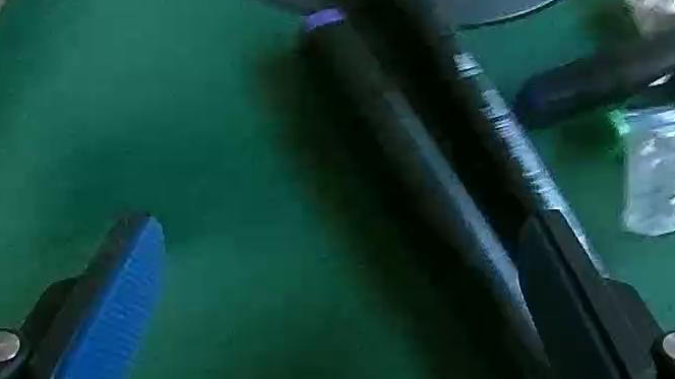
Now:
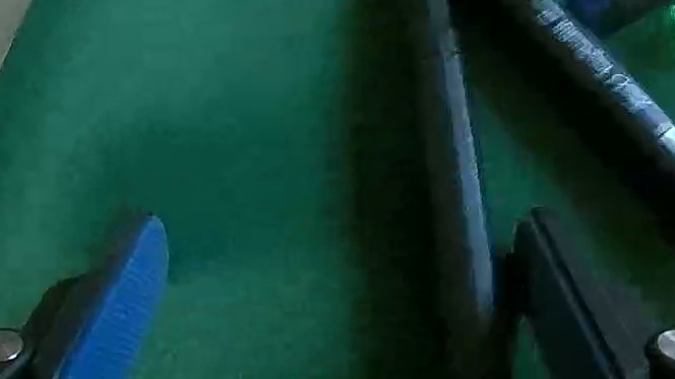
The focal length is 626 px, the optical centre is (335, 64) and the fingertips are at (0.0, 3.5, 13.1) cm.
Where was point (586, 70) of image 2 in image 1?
[517, 168]
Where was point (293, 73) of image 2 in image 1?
[261, 109]
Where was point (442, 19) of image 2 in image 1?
[402, 88]
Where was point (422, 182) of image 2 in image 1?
[372, 229]
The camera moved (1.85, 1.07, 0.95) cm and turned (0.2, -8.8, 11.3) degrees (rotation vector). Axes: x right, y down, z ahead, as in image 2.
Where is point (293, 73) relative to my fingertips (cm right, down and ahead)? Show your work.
Same point in image 1: (261, 109)
Lens distortion: small
Without the rotation = (261, 109) rotated by (-0.2, 8.8, -11.3) degrees = (367, 115)
Parallax in x = 367 − 293 = 74 px
Pixels from centre = 367 − 335 = 32 px
Depth = (focal length × move right − pixels from centre × move ahead) / parallax = (626 × 1.85 − 32 × 0.95) / 74 = (1158.1 − 30.4) / 74 = 1127.7 / 74 = 15.2 cm
Right of the camera = (x − centre x) × depth / focal length = (293 − 335) × 15.2 / 626 = -1.0 cm
Down from the camera = (y − centre y) × depth / focal length = (73 − 64) × 15.2 / 626 = 0.2 cm
Offset = (right, down, depth) − fingertips = (-1.0, 0.2, 15.2) − (0.0, 3.5, 13.1) = (-1.0, -3.3, 2.1) cm
Is that point where the fingertips would close? no
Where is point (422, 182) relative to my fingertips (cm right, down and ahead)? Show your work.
Same point in image 1: (372, 229)
Lens distortion: small
Without the rotation = (372, 229) rotated by (-0.2, 8.8, -11.3) degrees = (503, 215)
Parallax in x = 503 − 422 = 81 px
Pixels from centre = 503 − 335 = 168 px
Depth = (focal length × move right − pixels from centre × move ahead) / parallax = (626 × 1.85 − 168 × 0.95) / 81 = (1158.1 − 159.6) / 81 = 998.5 / 81 = 12.3 cm
Right of the camera = (x − centre x) × depth / focal length = (422 − 335) × 12.3 / 626 = 1.7 cm
Down from the camera = (y − centre y) × depth / focal length = (182 − 64) × 12.3 / 626 = 2.3 cm
Offset = (right, down, depth) − fingertips = (1.7, 2.3, 12.3) − (0.0, 3.5, 13.1) = (1.7, -1.2, -0.8) cm
Is that point where the fingertips would close? maybe
